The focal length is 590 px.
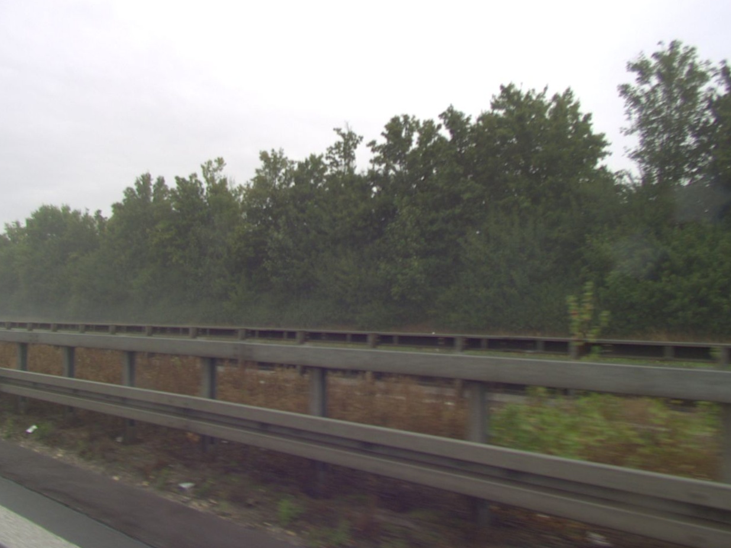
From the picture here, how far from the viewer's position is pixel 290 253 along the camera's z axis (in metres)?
39.6

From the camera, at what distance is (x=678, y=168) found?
94.0 feet

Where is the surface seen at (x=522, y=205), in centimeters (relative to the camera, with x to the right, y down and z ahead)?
(777, -333, 3072)

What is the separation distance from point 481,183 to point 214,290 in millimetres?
21117

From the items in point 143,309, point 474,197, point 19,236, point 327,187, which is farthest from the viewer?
point 19,236

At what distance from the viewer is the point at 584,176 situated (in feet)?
102

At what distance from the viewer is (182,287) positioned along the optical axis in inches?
1869

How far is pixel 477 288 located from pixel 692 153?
35.6ft

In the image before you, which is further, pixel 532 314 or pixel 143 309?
pixel 143 309

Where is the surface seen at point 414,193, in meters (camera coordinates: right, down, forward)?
(2.86, -4.74, 36.48)

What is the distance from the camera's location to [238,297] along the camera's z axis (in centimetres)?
4223

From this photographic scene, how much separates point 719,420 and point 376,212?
31850 mm

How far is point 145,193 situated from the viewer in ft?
175

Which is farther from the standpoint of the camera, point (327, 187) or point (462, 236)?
point (327, 187)

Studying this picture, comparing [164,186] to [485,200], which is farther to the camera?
[164,186]

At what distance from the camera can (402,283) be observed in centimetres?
3259

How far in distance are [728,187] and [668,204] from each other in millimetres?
2385

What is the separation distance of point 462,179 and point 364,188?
7889mm

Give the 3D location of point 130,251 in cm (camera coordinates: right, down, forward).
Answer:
(-2158, -204, 5231)

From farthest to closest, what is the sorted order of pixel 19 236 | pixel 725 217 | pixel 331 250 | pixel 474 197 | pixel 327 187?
pixel 19 236 → pixel 327 187 → pixel 331 250 → pixel 474 197 → pixel 725 217

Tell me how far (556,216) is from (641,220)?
14.6ft

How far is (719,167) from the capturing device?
25888mm

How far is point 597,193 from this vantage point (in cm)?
2821
